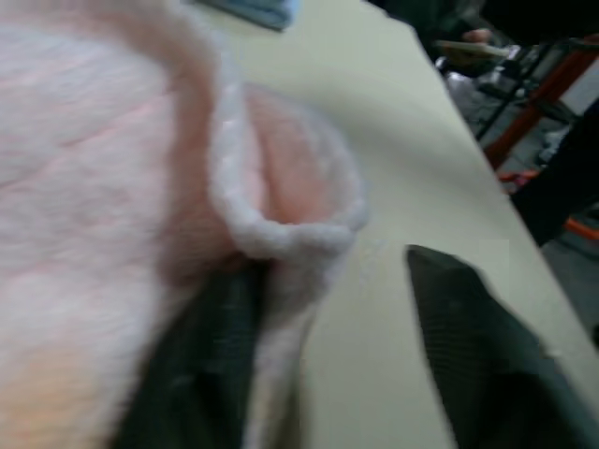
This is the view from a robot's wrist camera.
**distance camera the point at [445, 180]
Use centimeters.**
Its depth is about 24.0 centimeters.

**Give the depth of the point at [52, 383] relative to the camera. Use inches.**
Somewhere near 2.4 inches.

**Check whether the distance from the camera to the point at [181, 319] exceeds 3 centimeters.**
yep

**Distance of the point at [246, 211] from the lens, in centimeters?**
Approximately 7.4 centimeters.

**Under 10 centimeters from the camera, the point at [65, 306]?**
yep

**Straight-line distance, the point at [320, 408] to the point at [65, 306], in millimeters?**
~71 millimeters

